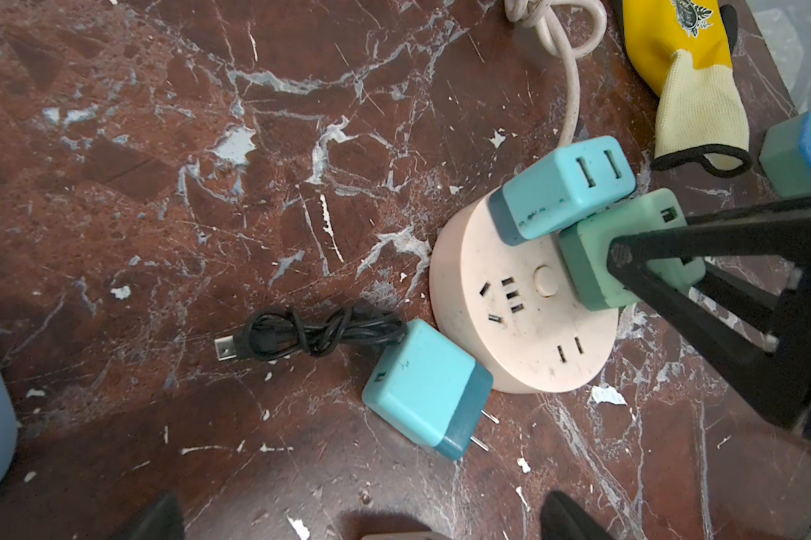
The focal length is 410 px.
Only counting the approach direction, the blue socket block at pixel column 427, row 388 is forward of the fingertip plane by 73 mm.
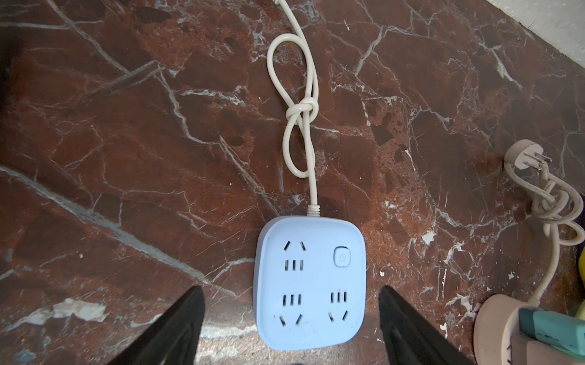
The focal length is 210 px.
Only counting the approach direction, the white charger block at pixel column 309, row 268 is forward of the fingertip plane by 59 mm.
